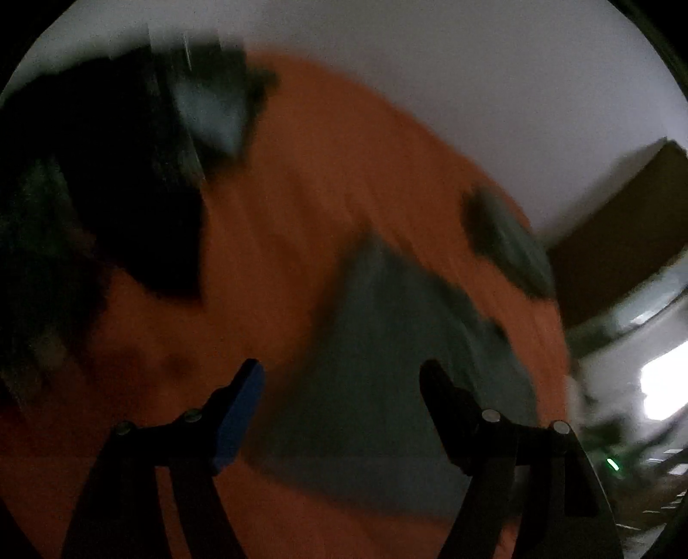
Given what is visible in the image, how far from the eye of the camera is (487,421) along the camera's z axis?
71mm

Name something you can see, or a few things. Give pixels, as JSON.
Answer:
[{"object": "orange cover", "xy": [280, 215]}]

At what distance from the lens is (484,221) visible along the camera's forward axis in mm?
555
